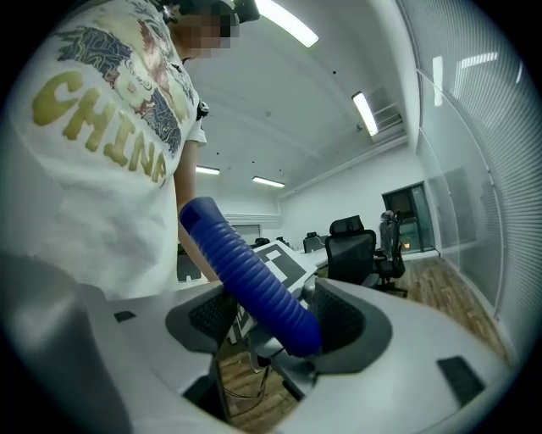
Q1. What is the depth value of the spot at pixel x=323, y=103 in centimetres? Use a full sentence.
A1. In camera coordinates, the spot at pixel x=323, y=103 has a depth of 220 cm.

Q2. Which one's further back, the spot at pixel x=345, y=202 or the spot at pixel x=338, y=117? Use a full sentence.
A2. Depth comparison of the spot at pixel x=345, y=202 and the spot at pixel x=338, y=117: the farther is the spot at pixel x=345, y=202.

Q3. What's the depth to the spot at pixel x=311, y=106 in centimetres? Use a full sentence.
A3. Looking through the camera, the spot at pixel x=311, y=106 is about 227 cm away.

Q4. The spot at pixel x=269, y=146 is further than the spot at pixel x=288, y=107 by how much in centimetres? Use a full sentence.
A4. Relative to the camera, the spot at pixel x=269, y=146 is deeper than the spot at pixel x=288, y=107 by 112 cm.

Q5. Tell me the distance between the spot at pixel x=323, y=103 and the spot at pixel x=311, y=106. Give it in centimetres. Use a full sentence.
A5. The straight-line distance between the spot at pixel x=323, y=103 and the spot at pixel x=311, y=106 is 30 cm.

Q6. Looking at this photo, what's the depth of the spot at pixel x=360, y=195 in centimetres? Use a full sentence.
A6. Measured from the camera, the spot at pixel x=360, y=195 is 347 cm away.

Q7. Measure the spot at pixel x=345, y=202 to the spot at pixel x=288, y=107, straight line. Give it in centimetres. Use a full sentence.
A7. Going straight from the spot at pixel x=345, y=202 to the spot at pixel x=288, y=107 covers 318 cm.

